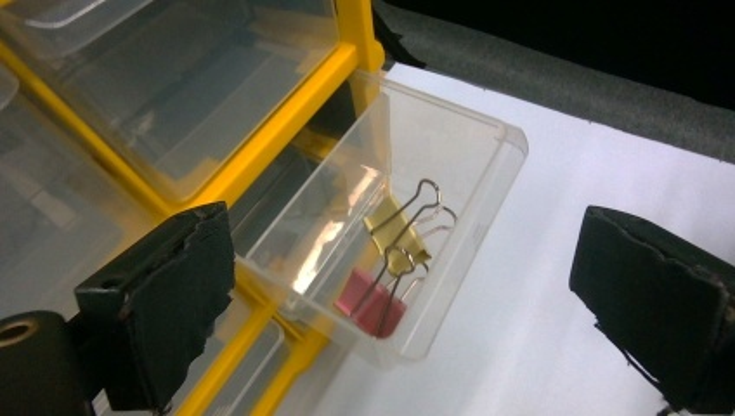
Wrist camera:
- The point at (524,337) is how far from the camera?
[A] 60.9 cm
[B] 31.1 cm
- B
- The point at (392,149) is how far from the camera?
[A] 23.7 cm
[B] 12.0 cm
[C] 16.8 cm
- A
- The point at (449,189) is how far from the camera?
[A] 23.0 cm
[B] 47.8 cm
- A
